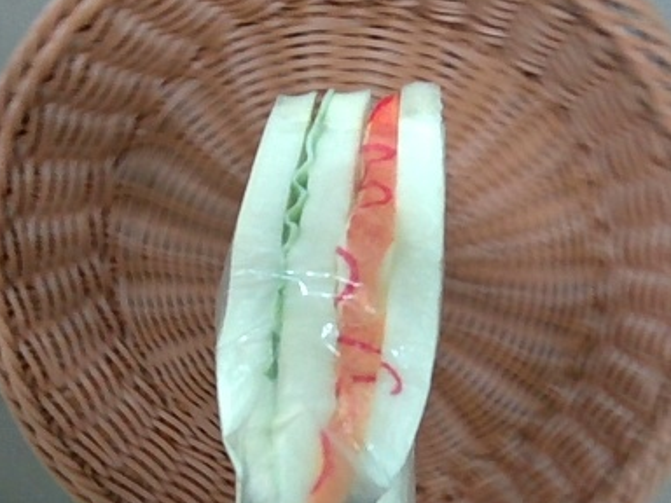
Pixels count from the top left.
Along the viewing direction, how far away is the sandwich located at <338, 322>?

The image puts the sandwich located at <338, 322> at a depth of 0.140 meters.

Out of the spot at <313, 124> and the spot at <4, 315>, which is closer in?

Between the spot at <313, 124> and the spot at <4, 315>, the lens is nearest to the spot at <313, 124>.

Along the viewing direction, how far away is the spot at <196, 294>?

By my estimate, the spot at <196, 294> is 0.306 meters from the camera.

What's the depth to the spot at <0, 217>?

By my estimate, the spot at <0, 217> is 0.265 meters from the camera.

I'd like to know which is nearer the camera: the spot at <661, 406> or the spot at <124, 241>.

Looking at the spot at <661, 406> and the spot at <124, 241>, what sits nearer the lens is the spot at <661, 406>.

